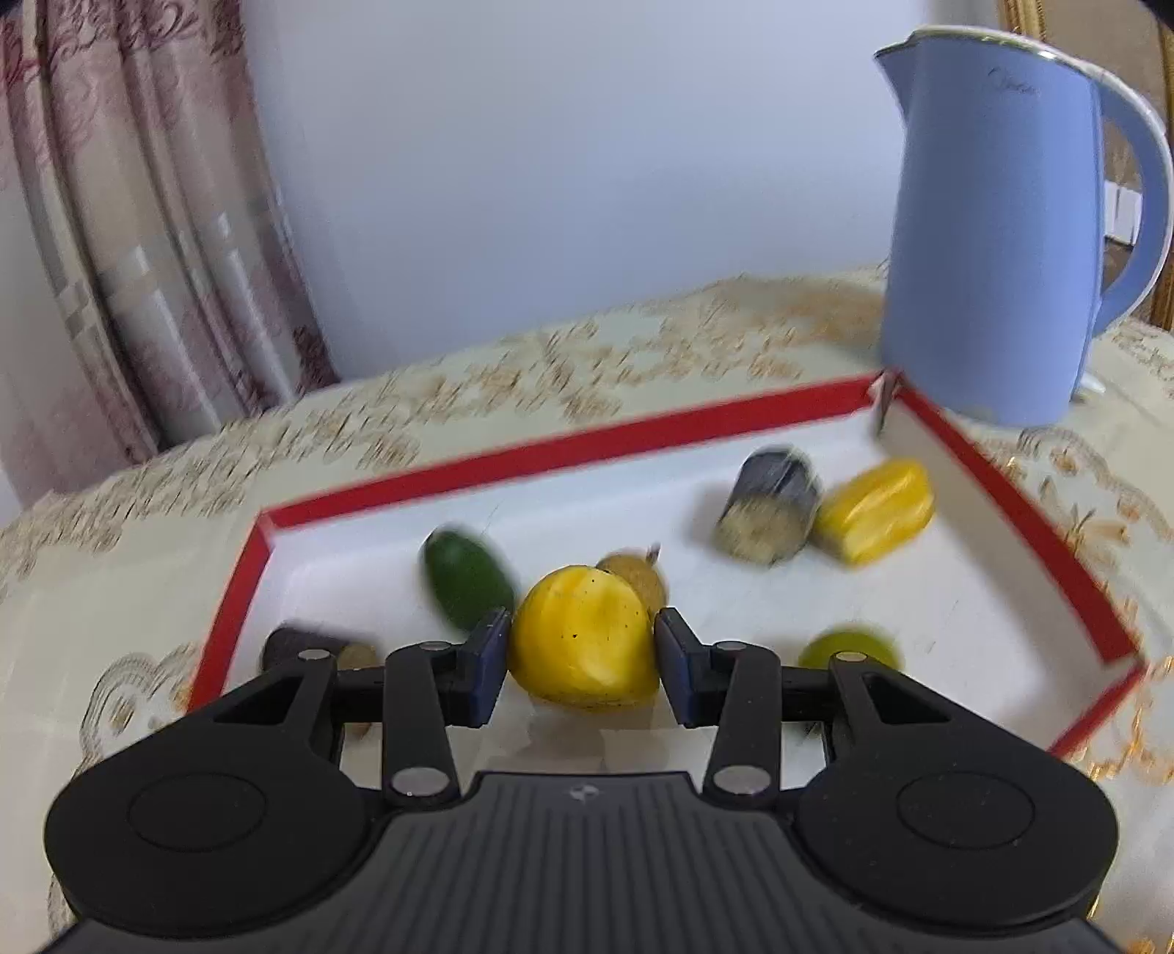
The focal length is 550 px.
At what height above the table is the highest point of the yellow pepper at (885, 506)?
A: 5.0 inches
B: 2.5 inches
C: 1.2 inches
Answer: C
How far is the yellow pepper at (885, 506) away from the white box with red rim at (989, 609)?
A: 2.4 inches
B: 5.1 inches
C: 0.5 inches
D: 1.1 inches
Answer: A
